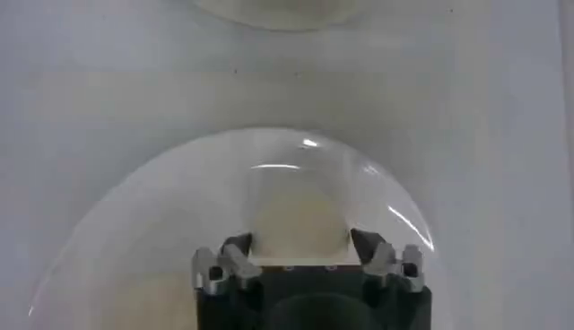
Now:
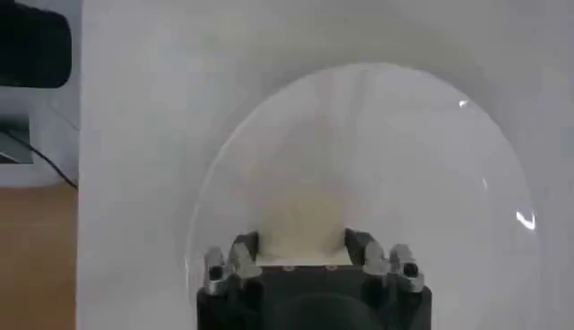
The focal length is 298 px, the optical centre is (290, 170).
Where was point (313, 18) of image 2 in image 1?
[193, 70]
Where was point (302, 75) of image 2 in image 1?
[182, 137]
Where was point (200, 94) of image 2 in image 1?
[56, 170]
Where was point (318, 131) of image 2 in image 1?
[195, 204]
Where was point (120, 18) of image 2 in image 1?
out of view
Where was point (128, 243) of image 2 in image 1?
out of view
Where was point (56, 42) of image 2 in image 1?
out of view
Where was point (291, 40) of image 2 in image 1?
[167, 98]
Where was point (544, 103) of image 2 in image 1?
[468, 141]
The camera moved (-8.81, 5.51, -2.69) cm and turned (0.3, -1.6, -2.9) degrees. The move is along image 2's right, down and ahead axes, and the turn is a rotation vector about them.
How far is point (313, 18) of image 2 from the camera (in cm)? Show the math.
Match in image 1: (193, 70)
Lens distortion: small
Corrected for the turn = (193, 70) rotated by (-0.3, 1.6, 2.9) degrees = (207, 68)
Disparity in x = 207 - 313 = -106 px
Pixels from centre = 207 - 290 = -83 px
Depth = (focal length * move right - pixels from centre * move ahead) / disparity = (298 * (-8.81) - (-83) * (-2.69)) / (-106) = (-2625.38 - 223.27) / (-106) = -2848.65 / (-106) = 26.9 cm
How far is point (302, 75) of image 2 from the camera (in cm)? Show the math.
Match in image 1: (182, 137)
Lens distortion: small
Corrected for the turn = (182, 137) rotated by (-0.3, 1.6, 2.9) degrees = (193, 134)
Disparity in x = 193 - 302 = -109 px
Pixels from centre = 193 - 290 = -97 px
Depth = (focal length * move right - pixels from centre * move ahead) / disparity = (298 * (-8.81) - (-97) * (-2.69)) / (-109) = (-2625.38 - 260.93) / (-109) = -2886.31 / (-109) = 26.5 cm
